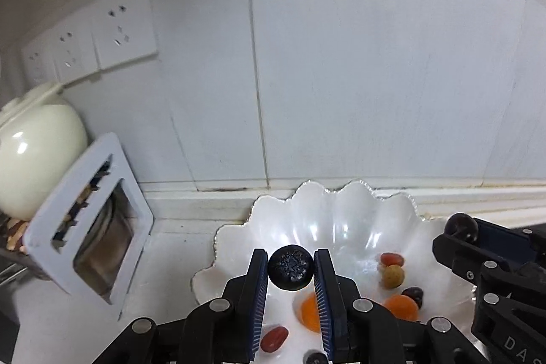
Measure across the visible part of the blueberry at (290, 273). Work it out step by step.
Real size ≈ 2.1 cm
Edge pixels: (290, 244), (290, 291)
Size in the image = 291 − 244 = 47 px
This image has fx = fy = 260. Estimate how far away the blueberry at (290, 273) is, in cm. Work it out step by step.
Depth = focal length × real size / size in the image = 260 × 2.1 / 47 = 11.6 cm
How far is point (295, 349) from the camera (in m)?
0.224
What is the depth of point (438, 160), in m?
0.316
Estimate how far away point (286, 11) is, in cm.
20.8
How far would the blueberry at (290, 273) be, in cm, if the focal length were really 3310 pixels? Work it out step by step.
Depth = focal length × real size / size in the image = 3310 × 2.1 / 47 = 147.9 cm
